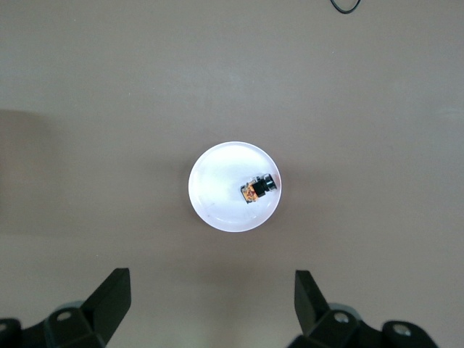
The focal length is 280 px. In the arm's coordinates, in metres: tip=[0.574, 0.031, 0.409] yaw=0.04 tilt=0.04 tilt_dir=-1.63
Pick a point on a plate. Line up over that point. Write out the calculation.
Plate: at (230, 163)
Spot straight below the gripper: (227, 172)
Gap right in the picture ≈ 0.008 m
Gap up in the picture ≈ 0.019 m
Picture right, in the arm's axes = (cos(yaw), sin(yaw)) = (cos(0.04), sin(0.04)) = (0.999, 0.040)
Picture up, in the arm's axes = (-sin(yaw), cos(yaw)) = (-0.040, 0.999)
Move = gap right · picture right + gap up · picture up = 0.008 · (0.999, 0.040) + 0.019 · (-0.040, 0.999) = (0.007, 0.019) m
New position = tip + move = (0.574, 0.031) + (0.007, 0.019) = (0.581, 0.050) m
Length of the move = √(0.007² + 0.019²) = 0.02025 m
Lined up before moving (within 0.02 m)? 0.02025 ≥ 0.02, so no
